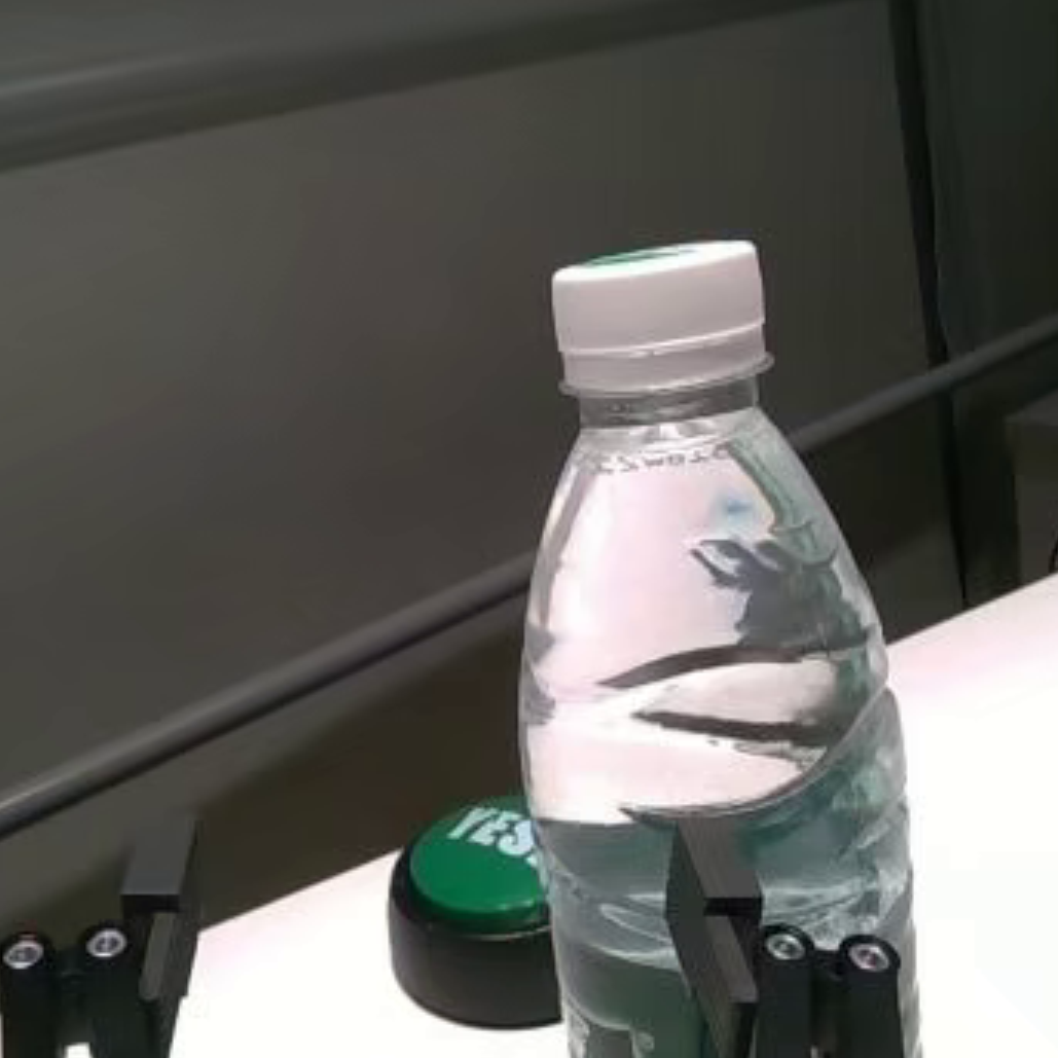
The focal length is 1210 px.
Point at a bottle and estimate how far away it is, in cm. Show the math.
Position in the image: (707, 664)
Endpoints: (523, 723), (886, 693)
Span in pixels = √((886 − 523)² + (723 − 693)²) = 364 px
True span ≈ 5.6 cm
Distance from the camera = focal length × true span / span in pixels = 1210 × 5.6 / 364 = 18.6 cm
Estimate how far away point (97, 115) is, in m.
0.599
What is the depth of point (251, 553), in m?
0.937
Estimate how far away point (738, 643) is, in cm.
17.5
